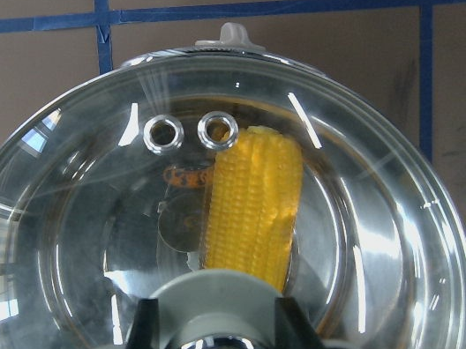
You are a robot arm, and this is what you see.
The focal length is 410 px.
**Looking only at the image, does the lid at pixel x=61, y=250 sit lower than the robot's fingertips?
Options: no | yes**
no

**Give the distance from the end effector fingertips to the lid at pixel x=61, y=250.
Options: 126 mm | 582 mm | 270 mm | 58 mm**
126 mm

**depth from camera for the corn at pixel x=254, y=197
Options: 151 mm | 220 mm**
220 mm

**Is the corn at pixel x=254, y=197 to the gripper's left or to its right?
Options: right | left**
right

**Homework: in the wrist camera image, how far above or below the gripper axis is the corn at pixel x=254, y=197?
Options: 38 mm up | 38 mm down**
38 mm up

